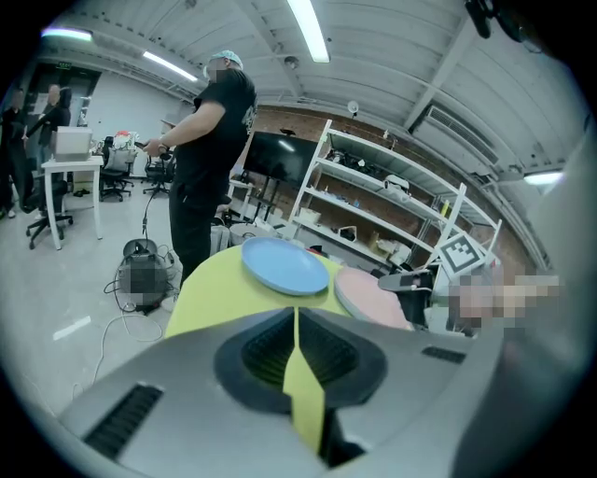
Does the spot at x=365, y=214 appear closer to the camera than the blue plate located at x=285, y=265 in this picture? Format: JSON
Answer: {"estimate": false}
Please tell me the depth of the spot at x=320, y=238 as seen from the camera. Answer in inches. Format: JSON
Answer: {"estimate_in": 95.4}
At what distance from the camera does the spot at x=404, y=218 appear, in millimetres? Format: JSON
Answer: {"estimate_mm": 1935}
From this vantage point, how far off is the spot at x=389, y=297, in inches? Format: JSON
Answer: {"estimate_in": 15.6}
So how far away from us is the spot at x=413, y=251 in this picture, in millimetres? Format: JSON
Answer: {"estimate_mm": 1915}
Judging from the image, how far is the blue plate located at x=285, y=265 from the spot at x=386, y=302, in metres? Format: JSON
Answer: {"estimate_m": 0.347}
